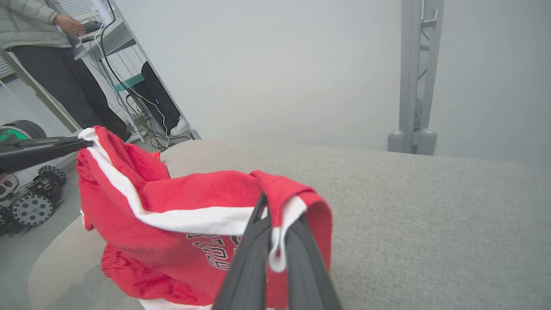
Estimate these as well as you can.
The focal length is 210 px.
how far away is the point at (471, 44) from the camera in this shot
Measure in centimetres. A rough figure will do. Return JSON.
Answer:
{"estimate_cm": 38}
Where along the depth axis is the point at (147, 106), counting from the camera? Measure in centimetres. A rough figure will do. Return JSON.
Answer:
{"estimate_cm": 155}
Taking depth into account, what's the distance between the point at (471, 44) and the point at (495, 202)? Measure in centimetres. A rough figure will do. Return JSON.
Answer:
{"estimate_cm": 35}
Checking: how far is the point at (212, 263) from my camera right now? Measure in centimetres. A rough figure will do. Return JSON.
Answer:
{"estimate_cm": 16}
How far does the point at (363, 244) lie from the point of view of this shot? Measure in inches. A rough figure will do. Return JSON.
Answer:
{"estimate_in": 9}
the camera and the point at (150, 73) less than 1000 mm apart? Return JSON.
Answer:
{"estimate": false}
